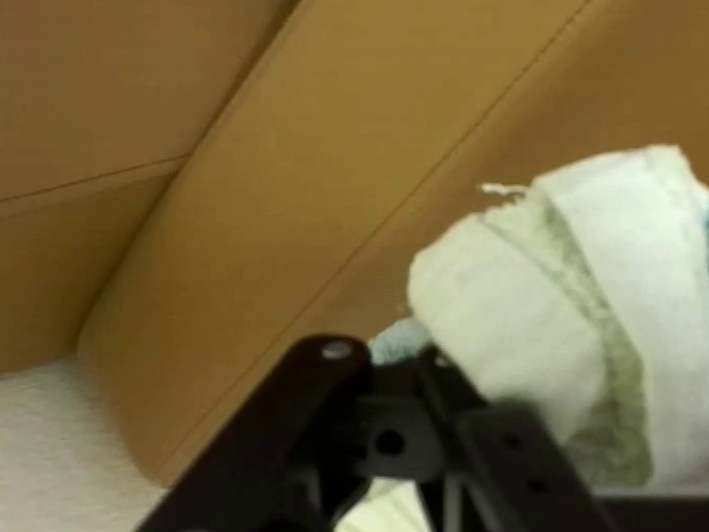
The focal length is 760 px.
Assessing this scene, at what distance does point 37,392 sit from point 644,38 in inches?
14.11

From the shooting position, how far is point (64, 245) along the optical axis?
1.200 feet

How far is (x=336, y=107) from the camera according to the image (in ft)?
1.000

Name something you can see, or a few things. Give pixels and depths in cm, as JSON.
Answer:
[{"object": "couch", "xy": [363, 152], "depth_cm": 30.0}]

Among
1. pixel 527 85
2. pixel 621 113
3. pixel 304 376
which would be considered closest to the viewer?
pixel 304 376

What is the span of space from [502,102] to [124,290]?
0.716 ft

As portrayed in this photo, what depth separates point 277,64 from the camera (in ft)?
1.053

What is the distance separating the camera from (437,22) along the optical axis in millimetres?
275

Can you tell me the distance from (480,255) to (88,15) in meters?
0.330

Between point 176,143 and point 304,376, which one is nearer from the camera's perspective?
point 304,376

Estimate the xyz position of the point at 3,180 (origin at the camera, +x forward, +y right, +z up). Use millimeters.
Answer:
(333, -145, 36)

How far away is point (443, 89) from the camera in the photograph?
10.88 inches

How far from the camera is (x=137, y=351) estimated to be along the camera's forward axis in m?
0.388

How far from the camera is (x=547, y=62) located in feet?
0.839

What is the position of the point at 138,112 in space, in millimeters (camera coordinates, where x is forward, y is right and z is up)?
(373, -102, 73)

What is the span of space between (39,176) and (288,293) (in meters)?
0.118

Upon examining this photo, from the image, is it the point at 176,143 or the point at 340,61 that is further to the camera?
the point at 176,143

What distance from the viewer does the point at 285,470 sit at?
0.103 meters
